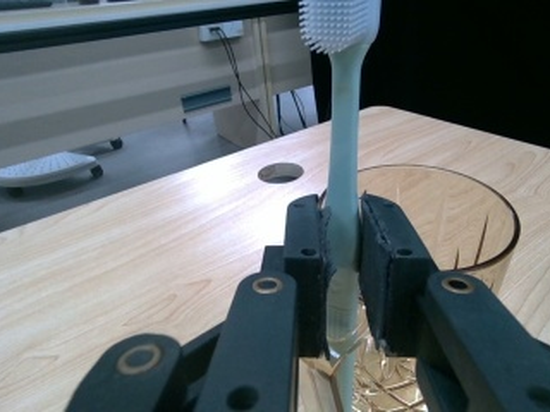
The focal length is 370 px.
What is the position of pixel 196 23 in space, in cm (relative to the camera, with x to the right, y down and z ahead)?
(-22.5, -53.1, 109.7)

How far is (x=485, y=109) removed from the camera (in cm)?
95.7

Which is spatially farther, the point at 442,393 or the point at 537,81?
the point at 537,81

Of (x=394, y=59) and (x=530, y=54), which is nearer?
(x=530, y=54)

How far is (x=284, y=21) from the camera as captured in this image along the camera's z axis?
5.147 ft

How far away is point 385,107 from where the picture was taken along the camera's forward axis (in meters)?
0.56

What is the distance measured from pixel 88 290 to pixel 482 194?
26.4 centimetres

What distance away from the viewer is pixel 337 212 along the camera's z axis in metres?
0.10

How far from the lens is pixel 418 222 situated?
0.19m

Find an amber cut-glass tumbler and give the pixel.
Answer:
(454, 213)

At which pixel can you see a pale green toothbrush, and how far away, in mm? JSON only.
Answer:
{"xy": [342, 162], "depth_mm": 96}

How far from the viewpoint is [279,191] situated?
37.4cm

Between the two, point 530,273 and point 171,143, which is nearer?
point 530,273

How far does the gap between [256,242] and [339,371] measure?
0.20 m

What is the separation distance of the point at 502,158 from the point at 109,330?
1.304ft

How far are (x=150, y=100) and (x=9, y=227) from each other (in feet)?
2.68

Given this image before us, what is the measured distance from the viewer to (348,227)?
0.325ft

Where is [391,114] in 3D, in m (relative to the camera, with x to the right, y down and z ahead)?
(0.170, -0.134, 0.534)

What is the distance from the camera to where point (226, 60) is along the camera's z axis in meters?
1.52
